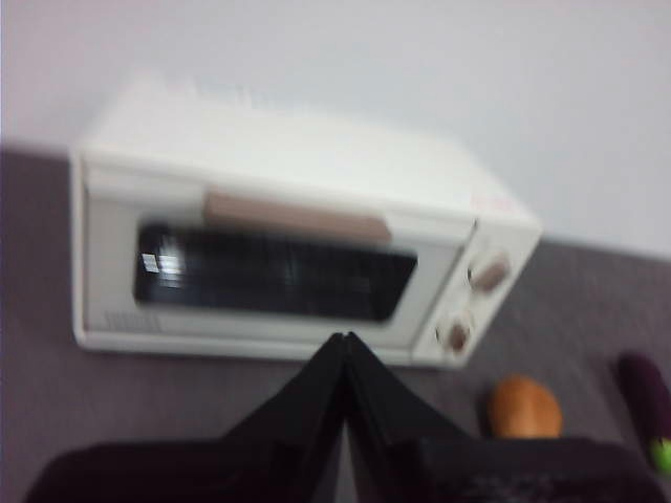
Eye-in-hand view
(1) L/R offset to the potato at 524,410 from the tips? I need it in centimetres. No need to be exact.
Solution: right by 16 cm
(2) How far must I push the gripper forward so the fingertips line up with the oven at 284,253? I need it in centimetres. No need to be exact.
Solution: around 25 cm
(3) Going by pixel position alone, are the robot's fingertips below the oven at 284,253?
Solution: yes
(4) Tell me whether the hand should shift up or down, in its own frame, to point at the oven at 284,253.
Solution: down
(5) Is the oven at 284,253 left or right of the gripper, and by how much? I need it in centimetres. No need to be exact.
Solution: left by 5 cm
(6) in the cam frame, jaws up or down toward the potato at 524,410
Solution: down
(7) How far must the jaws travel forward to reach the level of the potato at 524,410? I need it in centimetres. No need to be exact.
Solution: around 24 cm
